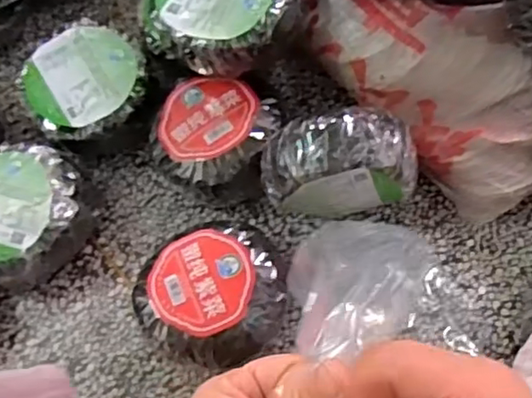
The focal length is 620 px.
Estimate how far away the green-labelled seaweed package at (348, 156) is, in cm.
80.7
